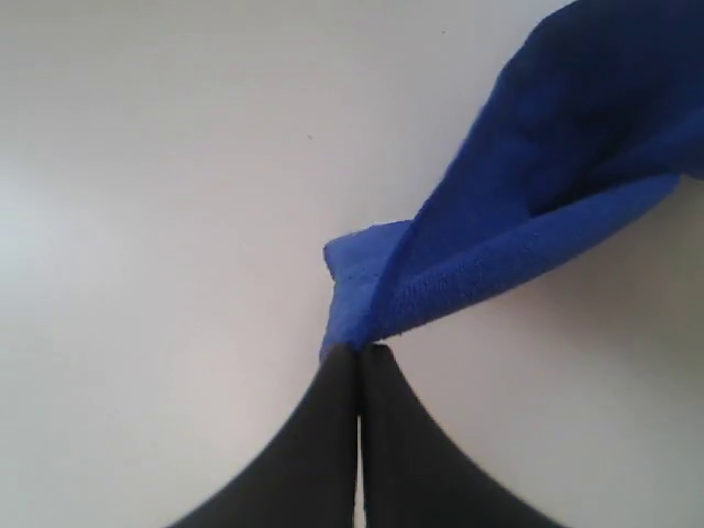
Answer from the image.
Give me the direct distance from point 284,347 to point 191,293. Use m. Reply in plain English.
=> I'd say 0.091m.
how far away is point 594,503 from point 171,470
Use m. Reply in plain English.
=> About 0.308m.
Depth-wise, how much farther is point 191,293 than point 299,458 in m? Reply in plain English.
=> Roughly 0.375m.
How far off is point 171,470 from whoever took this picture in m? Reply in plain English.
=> Roughly 0.421m.
